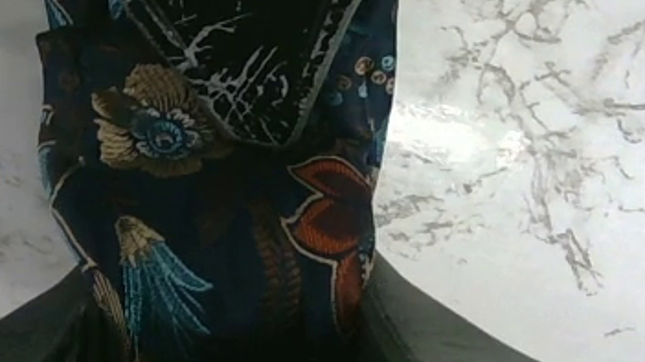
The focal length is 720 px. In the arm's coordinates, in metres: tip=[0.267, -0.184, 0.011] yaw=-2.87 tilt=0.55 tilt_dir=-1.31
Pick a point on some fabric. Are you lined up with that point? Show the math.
Fabric: pixel (223, 250)
Spot straight below the gripper: (236, 237)
Gap right in the picture: about -0.001 m
Gap up in the picture: about 0.018 m
Picture right, in the arm's axes = (cos(yaw), sin(yaw)) = (cos(-2.87), sin(-2.87)) = (-0.963, -0.268)
Picture up, in the arm's axes = (-sin(yaw), cos(yaw)) = (0.268, -0.963)
Move = gap right * picture right + gap up * picture up = -0.001 * (-0.963, -0.268) + 0.018 * (0.268, -0.963) = (0.006, -0.017) m
Goal = tip + move = (0.267, -0.184) + (0.006, -0.017) = (0.273, -0.201) m
Length of the move = sqrt(0.006^2 + (-0.017)^2) = 0.018 m
Lined up (within 0.02 m)? 0.018 < 0.02, so yes
